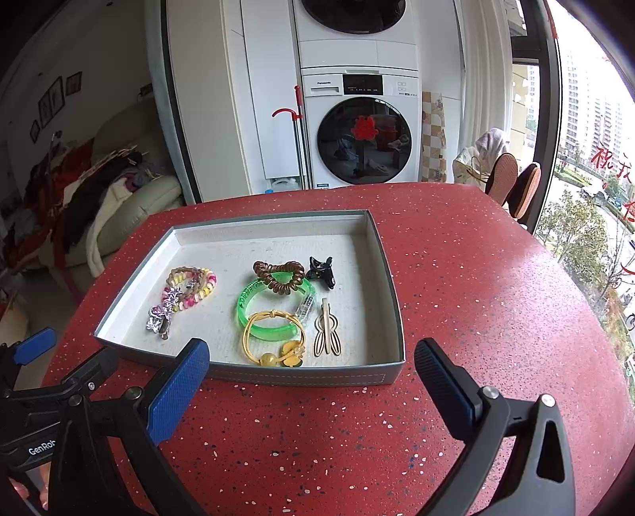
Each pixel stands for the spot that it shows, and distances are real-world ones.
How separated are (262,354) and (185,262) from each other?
0.632ft

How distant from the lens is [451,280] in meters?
0.239

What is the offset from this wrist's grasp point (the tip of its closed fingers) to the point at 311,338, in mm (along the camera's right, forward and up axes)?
(-1, 73, -21)

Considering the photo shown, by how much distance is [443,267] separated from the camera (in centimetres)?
25.7

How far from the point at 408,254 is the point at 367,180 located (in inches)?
42.66

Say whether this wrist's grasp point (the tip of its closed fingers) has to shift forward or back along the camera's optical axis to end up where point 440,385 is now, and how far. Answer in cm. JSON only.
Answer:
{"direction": "back", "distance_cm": 5.6}

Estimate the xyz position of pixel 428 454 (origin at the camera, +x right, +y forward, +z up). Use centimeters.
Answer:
(8.0, 11.7, -12.5)

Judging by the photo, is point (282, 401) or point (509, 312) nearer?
point (282, 401)

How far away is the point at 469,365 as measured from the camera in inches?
6.41

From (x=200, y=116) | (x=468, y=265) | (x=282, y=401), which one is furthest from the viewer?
(x=200, y=116)

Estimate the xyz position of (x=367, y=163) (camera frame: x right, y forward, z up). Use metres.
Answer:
(0.297, 1.176, 0.568)

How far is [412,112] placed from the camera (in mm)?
972

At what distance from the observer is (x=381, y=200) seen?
0.396m

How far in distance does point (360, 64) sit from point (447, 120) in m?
0.611

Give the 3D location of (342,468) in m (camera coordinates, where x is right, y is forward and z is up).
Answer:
(0.021, 0.121, -0.130)

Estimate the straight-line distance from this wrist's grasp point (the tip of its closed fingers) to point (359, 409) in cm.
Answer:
7.6

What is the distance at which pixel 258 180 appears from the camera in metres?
1.147

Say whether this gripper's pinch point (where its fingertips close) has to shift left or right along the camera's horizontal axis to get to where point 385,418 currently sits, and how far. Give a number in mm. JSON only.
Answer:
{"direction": "right", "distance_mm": 52}

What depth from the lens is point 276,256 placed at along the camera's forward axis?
29.6 centimetres

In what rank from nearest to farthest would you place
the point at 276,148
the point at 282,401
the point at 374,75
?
the point at 282,401 → the point at 374,75 → the point at 276,148

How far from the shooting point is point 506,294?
0.211m

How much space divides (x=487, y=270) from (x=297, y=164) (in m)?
1.193

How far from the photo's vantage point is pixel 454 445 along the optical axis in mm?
116

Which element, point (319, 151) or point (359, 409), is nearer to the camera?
point (359, 409)

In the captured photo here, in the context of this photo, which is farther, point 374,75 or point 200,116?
point 374,75

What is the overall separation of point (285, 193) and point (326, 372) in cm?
38.2

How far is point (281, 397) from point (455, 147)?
5.195 feet
